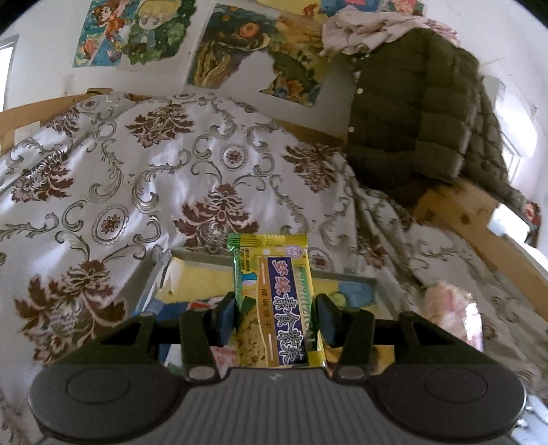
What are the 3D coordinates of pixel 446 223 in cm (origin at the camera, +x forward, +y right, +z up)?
(54.4, 43.2, 3.5)

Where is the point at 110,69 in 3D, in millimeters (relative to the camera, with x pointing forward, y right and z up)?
(685, -670, 675)

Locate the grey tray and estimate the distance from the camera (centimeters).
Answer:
(157,274), 32.2 centimeters

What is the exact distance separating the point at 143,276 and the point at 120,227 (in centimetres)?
11.0

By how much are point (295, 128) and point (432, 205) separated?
59.9 centimetres

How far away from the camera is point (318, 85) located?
0.92 metres

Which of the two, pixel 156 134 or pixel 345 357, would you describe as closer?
pixel 345 357

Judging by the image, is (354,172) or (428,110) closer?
(428,110)

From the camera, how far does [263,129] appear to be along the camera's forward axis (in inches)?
24.66

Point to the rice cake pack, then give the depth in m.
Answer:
[452, 311], 0.160 m

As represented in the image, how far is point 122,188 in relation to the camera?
0.40 metres

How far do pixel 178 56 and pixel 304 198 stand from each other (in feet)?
2.53

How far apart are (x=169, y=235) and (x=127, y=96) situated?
69.7 centimetres

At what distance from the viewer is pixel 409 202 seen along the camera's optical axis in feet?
2.19

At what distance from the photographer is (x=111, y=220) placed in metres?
0.36

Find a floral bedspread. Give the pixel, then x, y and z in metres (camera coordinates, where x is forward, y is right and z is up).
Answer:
(137,178), at (0.420, -0.266, 0.112)

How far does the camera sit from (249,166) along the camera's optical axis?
0.55 metres

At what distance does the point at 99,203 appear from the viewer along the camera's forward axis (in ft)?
1.20

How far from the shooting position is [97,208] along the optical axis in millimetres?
361

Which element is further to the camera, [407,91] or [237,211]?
[407,91]
